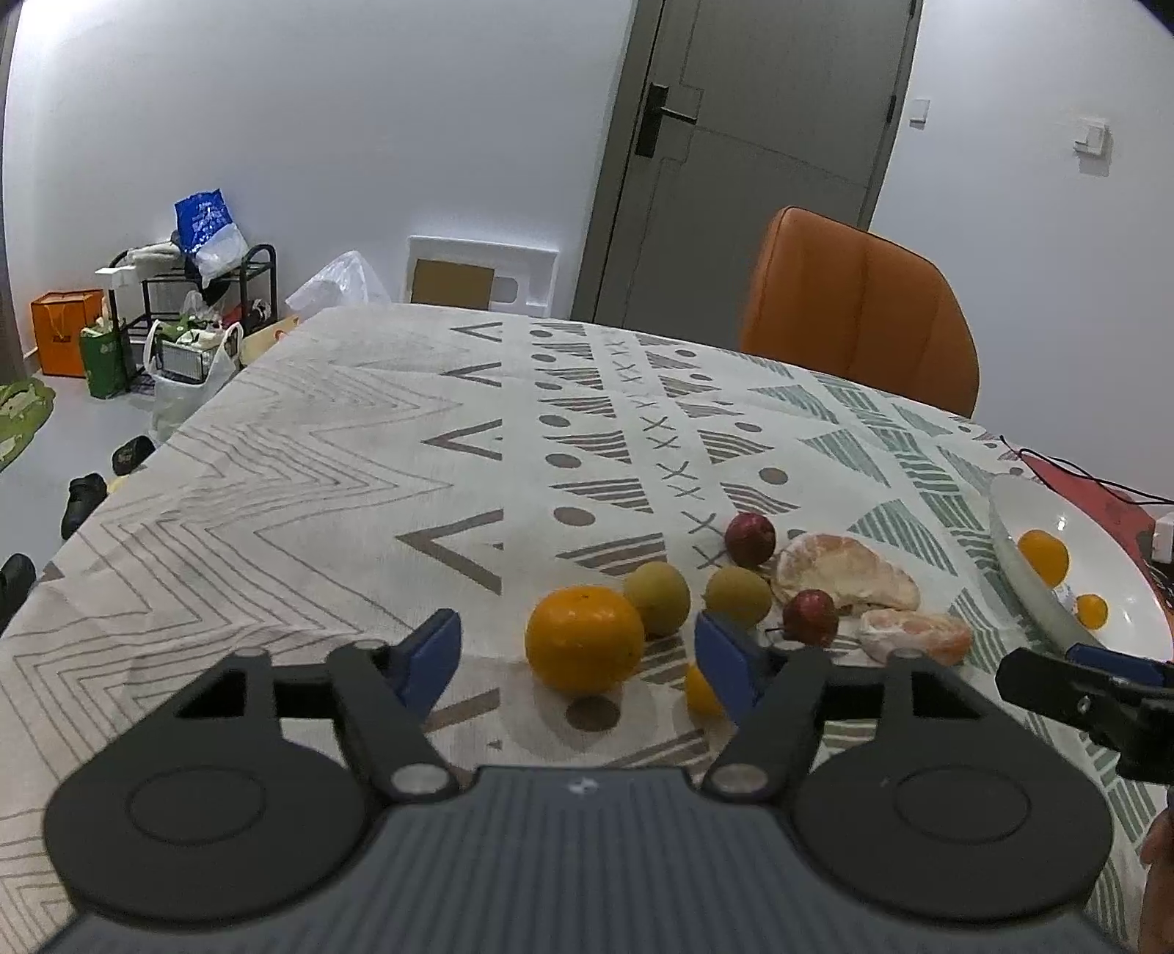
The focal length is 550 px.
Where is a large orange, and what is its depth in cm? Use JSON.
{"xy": [585, 634], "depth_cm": 16.5}
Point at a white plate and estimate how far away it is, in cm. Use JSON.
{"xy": [1025, 505], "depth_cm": 31.5}
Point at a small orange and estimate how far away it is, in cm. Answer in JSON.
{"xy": [698, 704], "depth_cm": 17.4}
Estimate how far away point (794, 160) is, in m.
1.363
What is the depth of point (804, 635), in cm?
20.6
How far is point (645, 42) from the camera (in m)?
1.157
